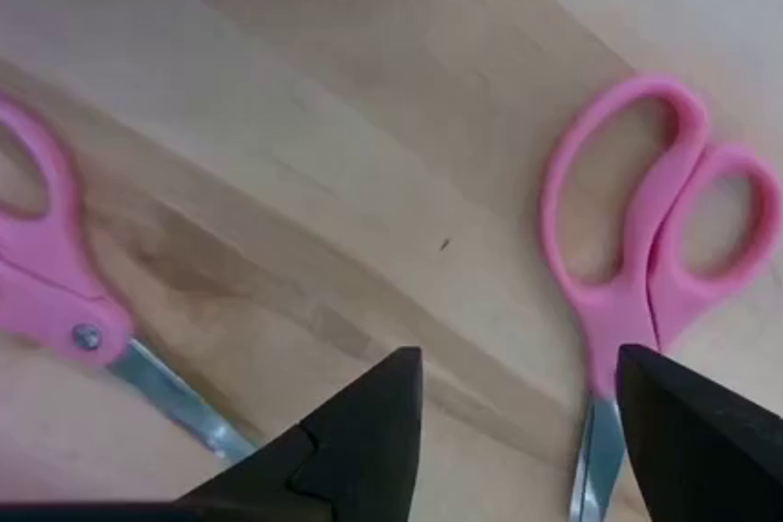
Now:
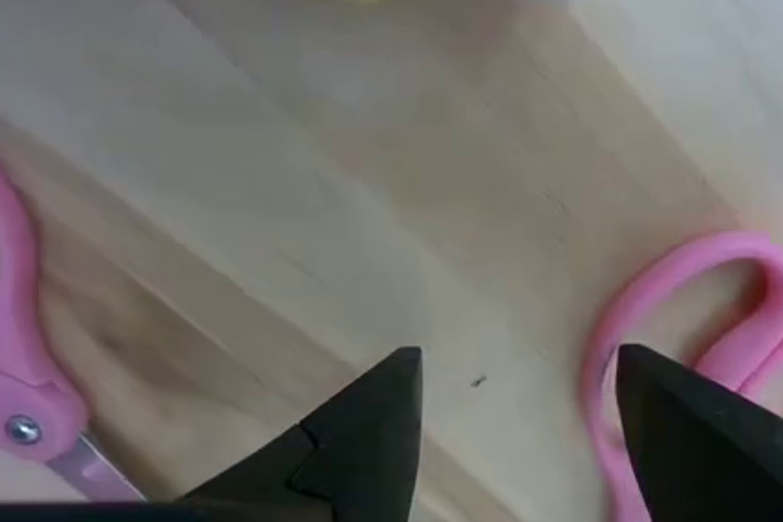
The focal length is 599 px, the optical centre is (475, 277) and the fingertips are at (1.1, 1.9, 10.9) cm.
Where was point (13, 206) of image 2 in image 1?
[57, 153]
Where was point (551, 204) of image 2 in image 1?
[479, 79]
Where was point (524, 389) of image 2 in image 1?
[487, 246]
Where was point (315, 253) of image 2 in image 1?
[301, 157]
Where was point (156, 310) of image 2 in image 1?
[180, 226]
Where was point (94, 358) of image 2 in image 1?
[132, 272]
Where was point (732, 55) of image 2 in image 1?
out of view
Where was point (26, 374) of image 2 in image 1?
[84, 288]
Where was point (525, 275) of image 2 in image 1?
[470, 145]
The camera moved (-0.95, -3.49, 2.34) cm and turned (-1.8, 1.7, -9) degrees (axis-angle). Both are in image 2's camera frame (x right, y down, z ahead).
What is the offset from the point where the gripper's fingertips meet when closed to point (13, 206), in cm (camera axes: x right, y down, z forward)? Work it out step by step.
In image 1: (57, 153)
Lens distortion: small
With the camera's turn undone = (57, 153) rotated by (1.8, -1.7, 9) degrees = (53, 63)
Disparity in y = 63 - 206 = -143 px
Pixels from centre = 63 - 277 = -214 px
Depth = (focal length * move down - pixels from centre * move ahead) / disparity = (599 * (-3.49) - (-214) * 2.34) / (-143) = (-2090.51 - (-500.76)) / (-143) = -1589.75 / (-143) = 11.1 cm
Right of the camera = (x - centre x) * depth / focal length = (13 - 475) * 11.1 / 599 = -8.6 cm
Down from the camera = (y - centre y) * depth / focal length = (206 - 277) * 11.1 / 599 = -1.3 cm
From the fingertips = (right, down, depth) - fingertips = (-8.6, -1.3, 11.1) - (1.1, 1.9, 10.9) = (-9.7, -3.2, 0.2) cm
Between the fingers? no
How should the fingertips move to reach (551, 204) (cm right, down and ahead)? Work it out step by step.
In image 1: (479, 79)
Lens distortion: small
With the camera's turn undone = (479, 79) rotated by (1.8, -1.7, 9) degrees = (494, 60)
Disparity in y = 60 - 204 = -144 px
Pixels from centre = 60 - 277 = -217 px
Depth = (focal length * move down - pixels from centre * move ahead) / disparity = (599 * (-3.49) - (-217) * 2.34) / (-144) = (-2090.51 - (-507.78)) / (-144) = -1582.73 / (-144) = 11.0 cm
Right of the camera = (x - centre x) * depth / focal length = (551 - 475) * 11.0 / 599 = 1.4 cm
Down from the camera = (y - centre y) * depth / focal length = (204 - 277) * 11.0 / 599 = -1.3 cm
From the fingertips = (right, down, depth) - fingertips = (1.4, -1.3, 11.0) - (1.1, 1.9, 10.9) = (0.3, -3.2, 0.1) cm
Between the fingers? no
